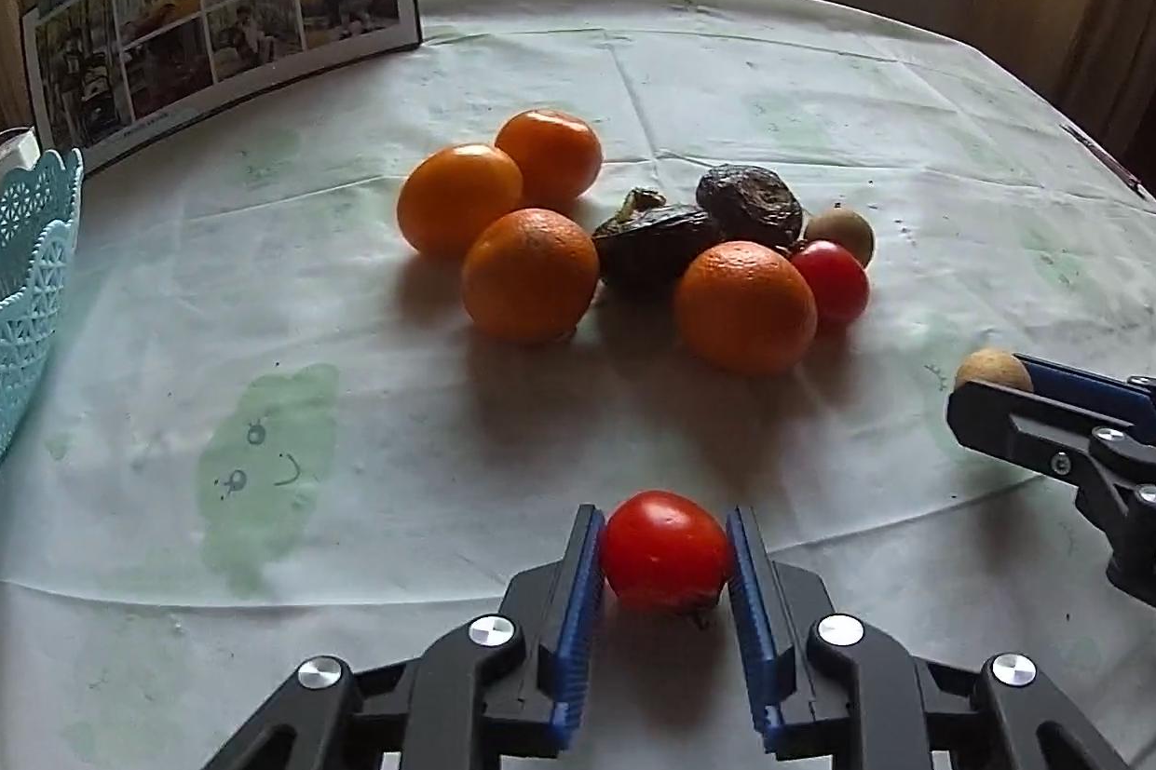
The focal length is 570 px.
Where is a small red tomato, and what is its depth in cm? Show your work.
Position in the image: (663, 557)
Opposite edges: (653, 611), (680, 495)
Size in the image = √((680 − 653)² + (611 − 495)²) = 119 px
Physical size ≈ 2.4 cm
Distance = focal length × physical size ÷ size in the image = 570 × 2.4 ÷ 119 = 11.5 cm
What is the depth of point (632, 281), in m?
0.16
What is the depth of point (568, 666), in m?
0.08
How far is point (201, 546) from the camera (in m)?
0.11
